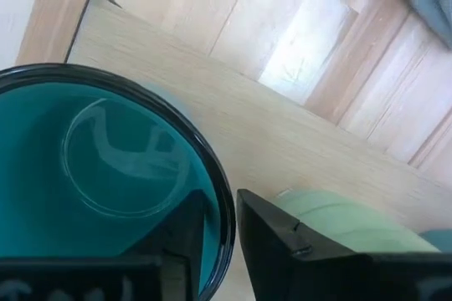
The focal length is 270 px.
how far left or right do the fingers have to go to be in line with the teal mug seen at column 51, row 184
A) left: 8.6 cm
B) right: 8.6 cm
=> A) left: 8.6 cm
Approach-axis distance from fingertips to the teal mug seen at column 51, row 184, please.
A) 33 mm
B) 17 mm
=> A) 33 mm
